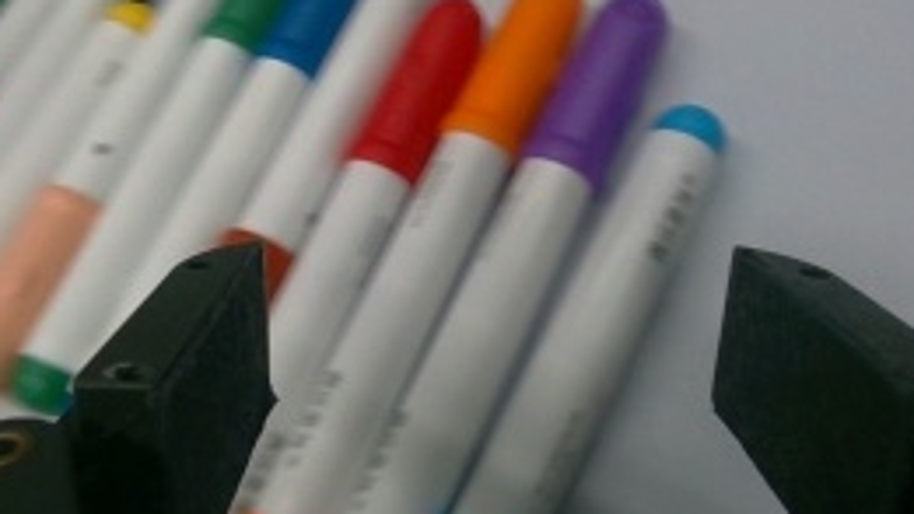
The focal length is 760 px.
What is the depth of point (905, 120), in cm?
15.1
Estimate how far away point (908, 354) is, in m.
0.071
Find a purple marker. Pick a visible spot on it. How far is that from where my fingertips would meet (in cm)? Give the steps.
Where the fingertips would meet: pixel (479, 282), depth ≈ 11.2 cm
Purple marker: pixel (418, 463), depth ≈ 12.9 cm
Ahead = object depth − fingertip depth = 12.9 − 11.2 = 1.7 cm
Right of the fingertips ≈ -0.9 cm
Down from the fingertips ≈ 3.2 cm
Distance = √(ahead² + right² + down²) = √(1.7² + (-0.9)² + 3.2²) = 3.7 cm
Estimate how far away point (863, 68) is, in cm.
15.7
